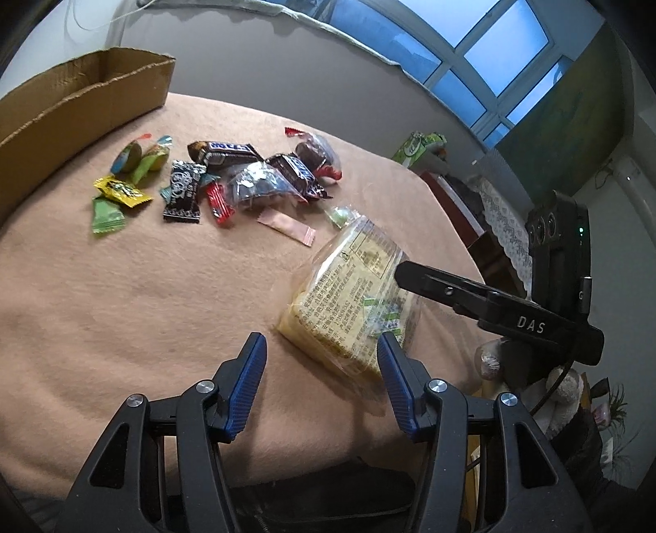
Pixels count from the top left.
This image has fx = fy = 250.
Q1. Distance of the pink sachet located at (287, 226) from camera < 100 mm?
A1. No.

Q2. Where along the depth axis is the black sachet located at (183, 193), counting from the camera?
A2. Its depth is about 154 mm.

Q3. Find the depth of the point at (481, 135).
A3. Somewhere near 1620 mm.

Q4. Determine the additional camera distance of the point at (445, 115) over the point at (244, 304).
A4. Roughly 616 mm farther from the camera.

Q5. Given the point at (477, 213) and the point at (363, 374), return the one closer to the camera.
A5. The point at (363, 374), by the look of it.

Q6. Is the point at (308, 111) in excess of 1200 mm from the lens?
A6. No.

Q7. From the camera, how far is the point at (379, 163)?
A7. Around 414 mm.

Q8. what is distance between the point at (244, 304) and the point at (445, 115)
A8. Around 1038 mm.

